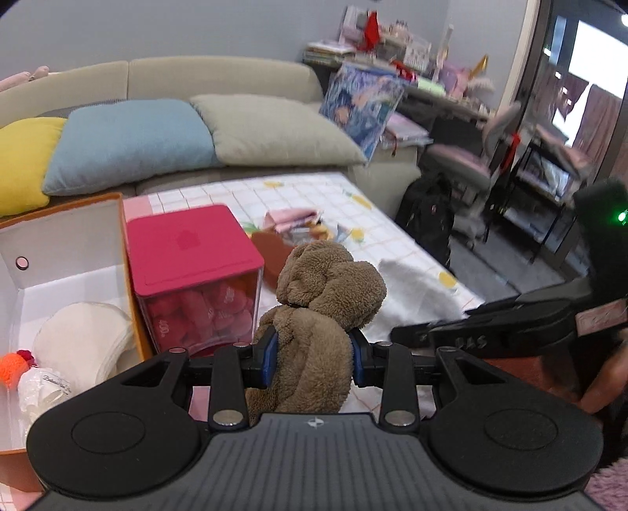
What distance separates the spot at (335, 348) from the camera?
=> 4 inches
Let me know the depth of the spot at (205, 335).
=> 11 inches
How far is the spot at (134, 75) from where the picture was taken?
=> 33 inches
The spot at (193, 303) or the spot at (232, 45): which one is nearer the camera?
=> the spot at (193, 303)
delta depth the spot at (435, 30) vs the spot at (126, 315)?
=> 52 inches
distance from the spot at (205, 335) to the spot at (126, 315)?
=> 4 inches
